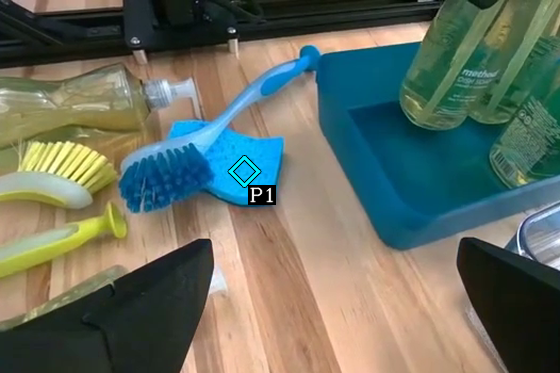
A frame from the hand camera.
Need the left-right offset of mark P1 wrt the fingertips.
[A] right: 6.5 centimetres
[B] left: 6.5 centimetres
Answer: B
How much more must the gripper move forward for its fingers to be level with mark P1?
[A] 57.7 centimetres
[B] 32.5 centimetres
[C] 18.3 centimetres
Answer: C
